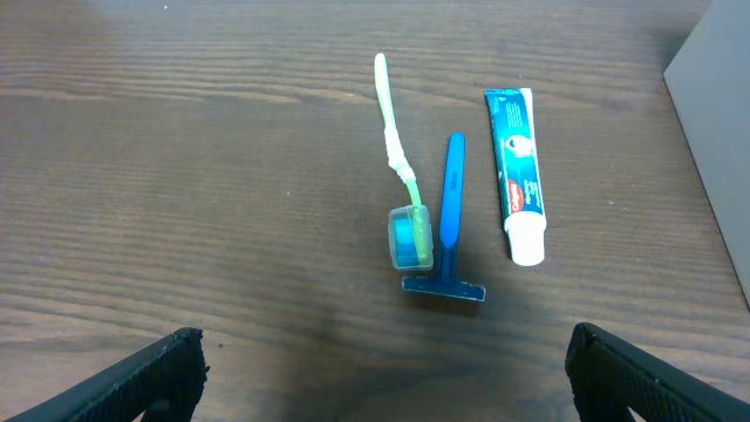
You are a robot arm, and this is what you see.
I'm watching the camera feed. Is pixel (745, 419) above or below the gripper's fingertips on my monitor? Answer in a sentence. In the image, pixel (745, 419) is below the gripper's fingertips.
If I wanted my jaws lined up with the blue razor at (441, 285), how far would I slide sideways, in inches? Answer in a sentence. The lateral move that lines the hand up with the blue razor at (441, 285) is 1.3 in to the right.
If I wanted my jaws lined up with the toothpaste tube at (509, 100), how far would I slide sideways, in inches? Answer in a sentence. The lateral move that lines the hand up with the toothpaste tube at (509, 100) is 3.5 in to the right.
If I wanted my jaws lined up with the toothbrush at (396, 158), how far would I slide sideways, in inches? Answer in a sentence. The lateral move that lines the hand up with the toothbrush at (396, 158) is 0.5 in to the right.
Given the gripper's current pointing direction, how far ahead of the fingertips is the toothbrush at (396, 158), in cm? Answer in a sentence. Along where the gripper points, the separation between its tips and the toothbrush at (396, 158) is 17.0 cm.
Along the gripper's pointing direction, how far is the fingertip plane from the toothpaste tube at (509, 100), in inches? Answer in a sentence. The forward distance from the fingertips along the gripper's pointing direction to the toothpaste tube at (509, 100) is 7.6 in.
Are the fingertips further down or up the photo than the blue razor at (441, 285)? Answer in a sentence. The fingertips are further down in the photo.
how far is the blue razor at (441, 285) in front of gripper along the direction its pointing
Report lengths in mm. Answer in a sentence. In the pointing direction, the distance still to close between the jaws and the blue razor at (441, 285) is 88 mm.
